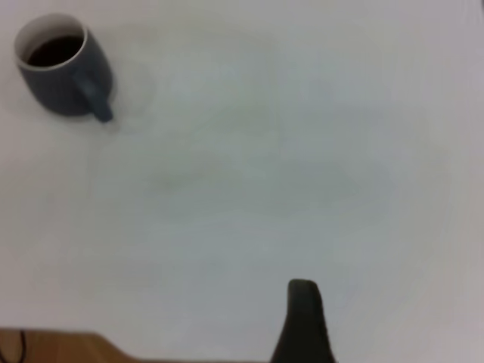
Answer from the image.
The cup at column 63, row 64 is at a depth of 48.3 cm.
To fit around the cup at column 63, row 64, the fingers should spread 8.9 cm.
